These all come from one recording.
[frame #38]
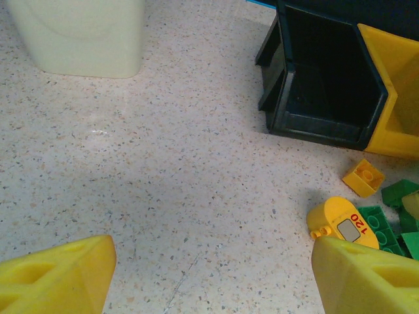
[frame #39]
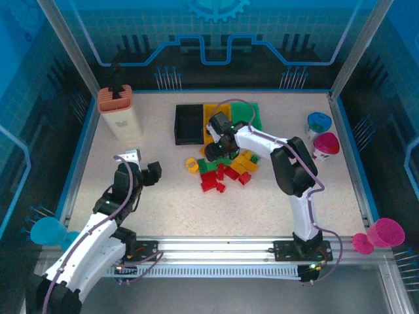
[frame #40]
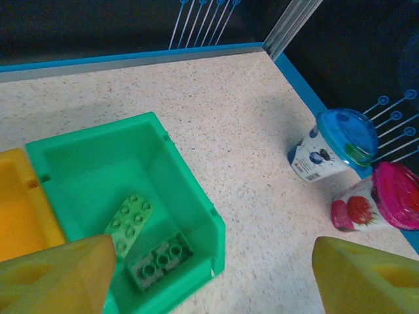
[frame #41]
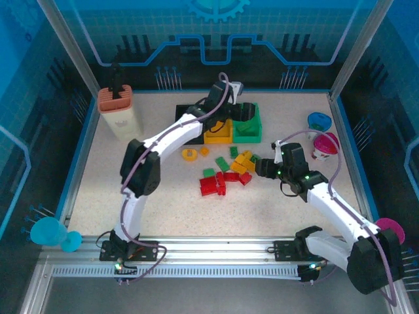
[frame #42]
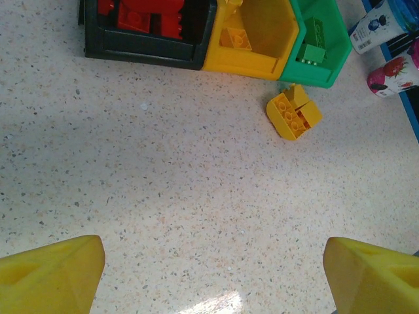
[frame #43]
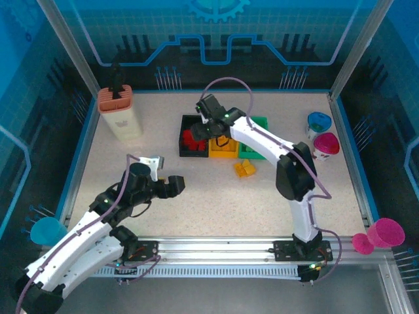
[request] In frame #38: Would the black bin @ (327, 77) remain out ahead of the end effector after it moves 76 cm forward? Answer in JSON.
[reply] {"estimate": false}
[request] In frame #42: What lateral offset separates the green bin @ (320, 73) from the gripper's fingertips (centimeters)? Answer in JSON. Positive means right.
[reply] {"right_cm": 16.3}
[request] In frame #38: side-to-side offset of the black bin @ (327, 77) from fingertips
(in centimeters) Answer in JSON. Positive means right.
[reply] {"right_cm": 16.8}
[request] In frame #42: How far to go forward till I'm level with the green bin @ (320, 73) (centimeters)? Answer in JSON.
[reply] {"estimate_cm": 33.8}
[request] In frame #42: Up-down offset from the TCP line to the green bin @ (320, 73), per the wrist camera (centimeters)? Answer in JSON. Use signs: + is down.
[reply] {"down_cm": -1.0}
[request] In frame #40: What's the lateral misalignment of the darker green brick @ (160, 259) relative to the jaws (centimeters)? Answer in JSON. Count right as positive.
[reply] {"right_cm": -5.3}
